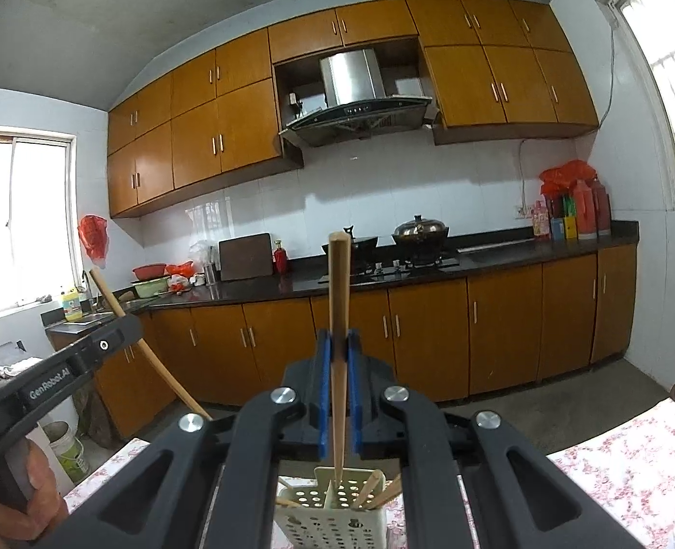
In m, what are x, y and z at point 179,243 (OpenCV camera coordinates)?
(-1.333, -0.254, 2.246)

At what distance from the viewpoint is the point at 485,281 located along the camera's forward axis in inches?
51.05

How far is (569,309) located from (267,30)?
2.475 m

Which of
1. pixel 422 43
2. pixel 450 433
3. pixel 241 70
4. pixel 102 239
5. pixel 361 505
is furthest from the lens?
pixel 102 239

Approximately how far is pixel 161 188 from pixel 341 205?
1.290 meters

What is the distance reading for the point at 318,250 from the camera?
6.605 feet

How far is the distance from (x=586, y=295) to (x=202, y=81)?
2712 mm

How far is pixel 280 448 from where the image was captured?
0.067 m

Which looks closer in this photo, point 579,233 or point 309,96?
point 579,233

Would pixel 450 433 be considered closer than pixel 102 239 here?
Yes

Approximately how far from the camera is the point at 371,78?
1.455 m

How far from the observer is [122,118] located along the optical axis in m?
1.749

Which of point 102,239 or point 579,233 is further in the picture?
point 102,239

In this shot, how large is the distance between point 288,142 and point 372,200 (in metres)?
0.653

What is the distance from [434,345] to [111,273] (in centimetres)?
243.0

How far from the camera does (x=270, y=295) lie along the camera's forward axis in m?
1.512

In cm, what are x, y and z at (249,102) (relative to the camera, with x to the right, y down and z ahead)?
(-54.2, -104.7, 154.3)

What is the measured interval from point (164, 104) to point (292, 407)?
239.1cm

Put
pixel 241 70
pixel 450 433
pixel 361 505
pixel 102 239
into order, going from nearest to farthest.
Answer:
pixel 450 433 < pixel 361 505 < pixel 241 70 < pixel 102 239

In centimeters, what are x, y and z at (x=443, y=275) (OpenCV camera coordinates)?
(49.6, 0.5, 132.8)

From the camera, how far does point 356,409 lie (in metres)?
0.078

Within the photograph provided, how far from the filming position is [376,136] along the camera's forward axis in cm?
182.1

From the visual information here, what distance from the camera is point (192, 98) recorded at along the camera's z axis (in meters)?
1.604
